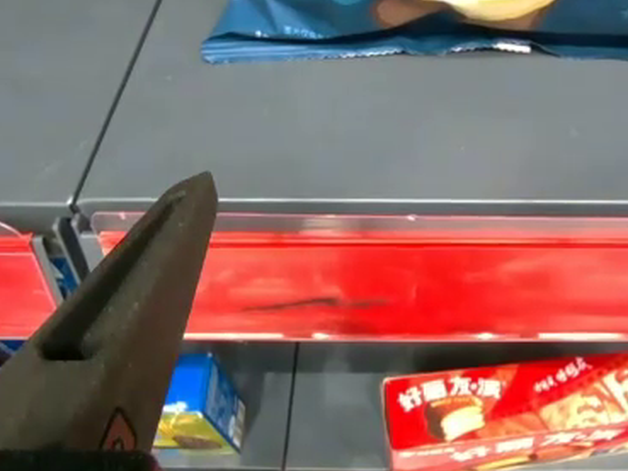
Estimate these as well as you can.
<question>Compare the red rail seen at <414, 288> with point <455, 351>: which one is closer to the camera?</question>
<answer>The red rail seen at <414, 288>.</answer>
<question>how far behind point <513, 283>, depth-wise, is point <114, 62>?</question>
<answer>0.053 m.</answer>
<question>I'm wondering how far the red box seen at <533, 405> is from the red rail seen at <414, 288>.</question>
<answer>0.299 m.</answer>
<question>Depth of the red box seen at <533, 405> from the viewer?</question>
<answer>0.414 m.</answer>
